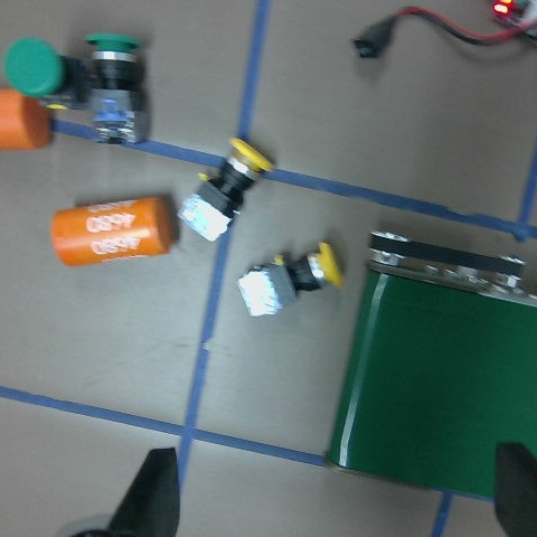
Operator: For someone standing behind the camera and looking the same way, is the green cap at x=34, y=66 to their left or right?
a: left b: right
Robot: a
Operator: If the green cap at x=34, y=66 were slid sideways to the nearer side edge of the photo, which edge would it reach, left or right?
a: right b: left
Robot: b
